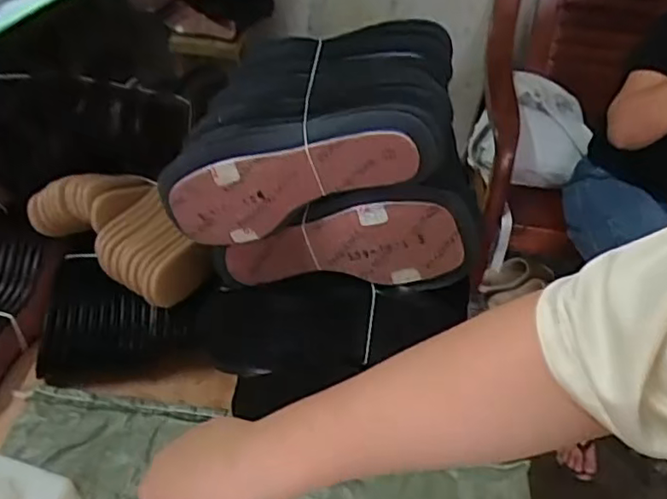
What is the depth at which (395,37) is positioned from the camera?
25.06 inches

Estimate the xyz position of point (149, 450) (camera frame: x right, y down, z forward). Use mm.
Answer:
(-183, 200, 611)

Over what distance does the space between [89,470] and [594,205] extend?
3.991 ft

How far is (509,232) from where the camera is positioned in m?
1.569

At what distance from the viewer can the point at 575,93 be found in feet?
5.823

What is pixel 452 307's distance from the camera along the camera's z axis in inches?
22.58

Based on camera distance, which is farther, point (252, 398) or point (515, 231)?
point (515, 231)

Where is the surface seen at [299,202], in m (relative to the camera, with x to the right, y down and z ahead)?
(-0.029, -0.041, 0.532)

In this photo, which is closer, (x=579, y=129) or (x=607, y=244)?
(x=607, y=244)

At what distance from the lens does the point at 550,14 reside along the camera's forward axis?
1720mm

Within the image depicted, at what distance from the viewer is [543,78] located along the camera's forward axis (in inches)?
68.41

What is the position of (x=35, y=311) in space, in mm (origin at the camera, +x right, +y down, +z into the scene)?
(-338, 70, 697)

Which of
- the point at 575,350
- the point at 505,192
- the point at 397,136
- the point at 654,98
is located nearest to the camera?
the point at 575,350

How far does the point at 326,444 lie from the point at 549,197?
4.645 feet

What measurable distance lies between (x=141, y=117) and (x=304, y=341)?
1.184ft

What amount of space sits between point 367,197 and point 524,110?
1304mm

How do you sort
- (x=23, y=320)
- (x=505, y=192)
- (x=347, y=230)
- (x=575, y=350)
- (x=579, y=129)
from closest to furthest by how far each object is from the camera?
(x=575, y=350) < (x=347, y=230) < (x=23, y=320) < (x=505, y=192) < (x=579, y=129)

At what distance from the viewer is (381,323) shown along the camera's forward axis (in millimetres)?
582

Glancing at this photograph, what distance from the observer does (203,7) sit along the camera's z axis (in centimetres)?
157.2

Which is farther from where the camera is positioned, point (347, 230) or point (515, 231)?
point (515, 231)

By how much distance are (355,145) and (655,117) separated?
36.42 inches

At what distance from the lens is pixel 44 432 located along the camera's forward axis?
0.616 metres

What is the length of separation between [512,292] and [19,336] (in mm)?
1380
